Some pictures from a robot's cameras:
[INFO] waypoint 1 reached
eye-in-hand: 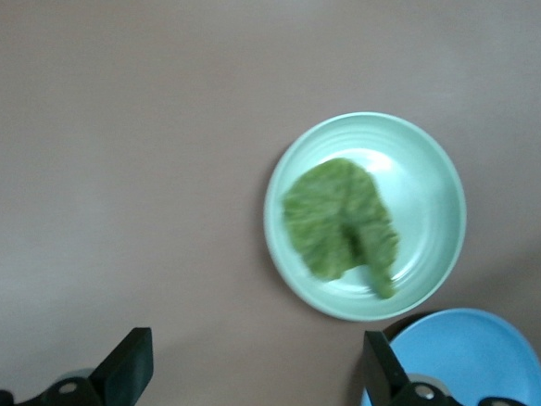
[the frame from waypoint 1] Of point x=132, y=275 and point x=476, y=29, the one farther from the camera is point x=476, y=29.
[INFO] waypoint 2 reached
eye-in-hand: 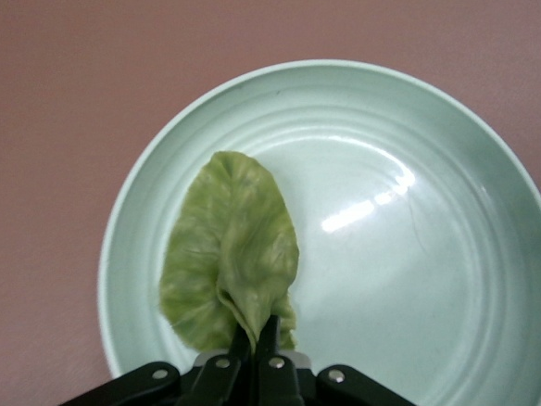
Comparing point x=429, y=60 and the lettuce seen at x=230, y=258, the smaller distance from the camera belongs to the lettuce seen at x=230, y=258.
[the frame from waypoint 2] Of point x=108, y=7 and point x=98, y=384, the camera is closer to point x=98, y=384.
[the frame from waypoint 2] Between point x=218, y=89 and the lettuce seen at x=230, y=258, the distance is 3 inches.
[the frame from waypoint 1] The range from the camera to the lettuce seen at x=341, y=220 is 13 inches.
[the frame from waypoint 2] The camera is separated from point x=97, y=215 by 7 inches.
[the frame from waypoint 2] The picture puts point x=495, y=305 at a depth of 7 inches.
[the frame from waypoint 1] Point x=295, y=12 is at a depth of 14 inches.
